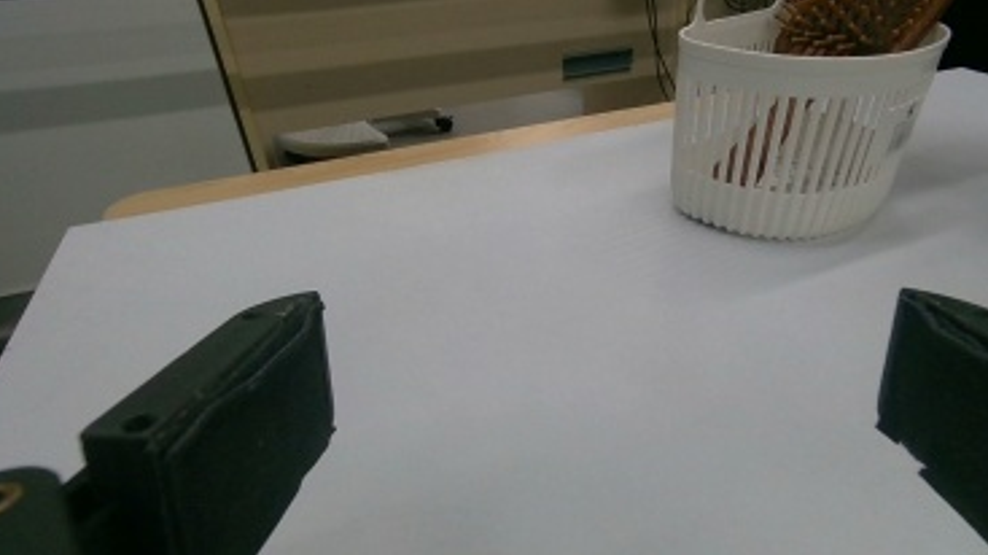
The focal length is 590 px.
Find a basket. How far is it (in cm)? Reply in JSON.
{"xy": [792, 122], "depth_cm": 28.2}
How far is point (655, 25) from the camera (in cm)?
159.0
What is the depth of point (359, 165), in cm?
47.3
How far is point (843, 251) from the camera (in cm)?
31.7
